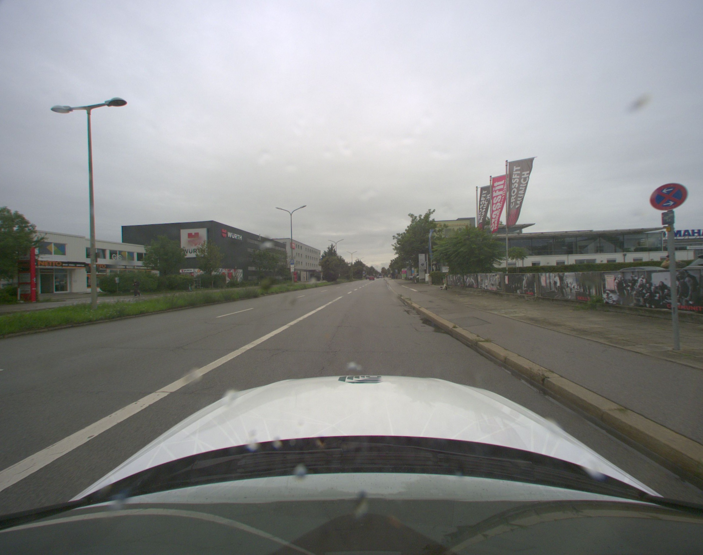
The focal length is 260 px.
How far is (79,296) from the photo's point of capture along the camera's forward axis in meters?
37.1

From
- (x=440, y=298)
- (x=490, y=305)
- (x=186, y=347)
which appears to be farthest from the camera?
(x=440, y=298)

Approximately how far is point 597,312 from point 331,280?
47.7 metres

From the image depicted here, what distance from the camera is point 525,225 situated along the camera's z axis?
52.6 metres

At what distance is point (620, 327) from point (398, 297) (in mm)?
14628

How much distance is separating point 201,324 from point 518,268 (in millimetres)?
34903

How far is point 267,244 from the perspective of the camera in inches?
2813

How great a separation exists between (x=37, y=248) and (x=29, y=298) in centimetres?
449

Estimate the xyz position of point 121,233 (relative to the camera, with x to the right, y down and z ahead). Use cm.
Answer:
(-4545, -813, 5097)

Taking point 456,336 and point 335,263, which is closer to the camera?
point 456,336

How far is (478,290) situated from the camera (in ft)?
56.0

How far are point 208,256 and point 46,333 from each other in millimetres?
38237

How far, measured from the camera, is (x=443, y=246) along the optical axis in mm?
22051

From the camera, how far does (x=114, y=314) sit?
1009 cm

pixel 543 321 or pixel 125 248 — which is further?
pixel 125 248

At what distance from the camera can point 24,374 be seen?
4.56 meters

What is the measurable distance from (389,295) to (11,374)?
21144 mm

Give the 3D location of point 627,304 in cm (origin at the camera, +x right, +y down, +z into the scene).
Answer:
(755, 79, 734)

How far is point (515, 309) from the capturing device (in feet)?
32.5

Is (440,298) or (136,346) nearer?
(136,346)

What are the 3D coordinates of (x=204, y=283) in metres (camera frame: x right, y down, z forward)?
(-24.04, 1.24, 41.58)

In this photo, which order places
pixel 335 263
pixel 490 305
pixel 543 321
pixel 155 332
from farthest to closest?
pixel 335 263 > pixel 490 305 > pixel 155 332 > pixel 543 321

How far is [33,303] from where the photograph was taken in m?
21.4
